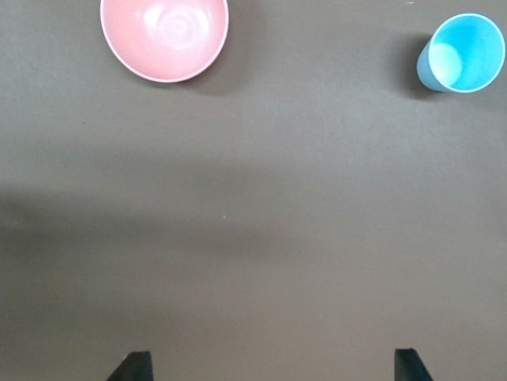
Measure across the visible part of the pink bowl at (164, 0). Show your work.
Real size ≈ 13.1 cm
Edges: (101, 15), (227, 15)
Apparent size = 227 - 101 = 126 px
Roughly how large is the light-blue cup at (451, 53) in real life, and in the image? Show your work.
Real size ≈ 8.0 cm
Edges: (422, 53), (504, 53)
Apparent size = 504 - 422 = 82 px
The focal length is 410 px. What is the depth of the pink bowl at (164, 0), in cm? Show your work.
Distance = focal length * real size / apparent size = 410 * 13.1 / 126 = 42.6 cm
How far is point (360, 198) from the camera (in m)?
0.511
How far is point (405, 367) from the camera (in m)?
0.133
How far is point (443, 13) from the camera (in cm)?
47.5
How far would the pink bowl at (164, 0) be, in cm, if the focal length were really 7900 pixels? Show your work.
Distance = focal length * real size / apparent size = 7900 * 13.1 / 126 = 821.3 cm
